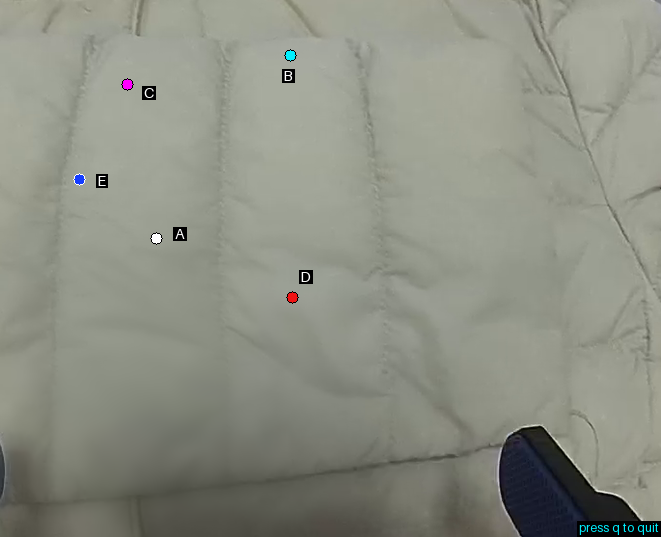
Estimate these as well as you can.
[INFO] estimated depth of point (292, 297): 15.7 cm
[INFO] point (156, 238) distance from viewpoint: 15.0 cm
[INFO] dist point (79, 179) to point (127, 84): 3.3 cm
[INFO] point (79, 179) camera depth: 14.5 cm
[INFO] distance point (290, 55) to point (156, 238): 6.9 cm
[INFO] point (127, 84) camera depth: 15.7 cm
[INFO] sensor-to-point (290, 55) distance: 17.0 cm
